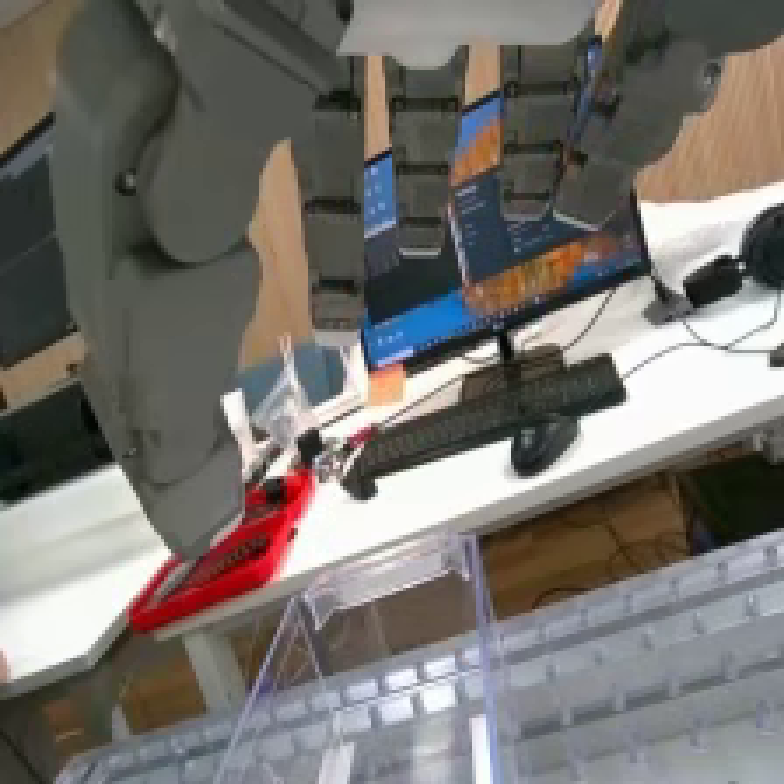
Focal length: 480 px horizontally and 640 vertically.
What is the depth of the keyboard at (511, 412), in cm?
74.0
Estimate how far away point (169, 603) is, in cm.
60.4
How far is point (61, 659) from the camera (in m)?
0.650
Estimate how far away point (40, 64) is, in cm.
271.7
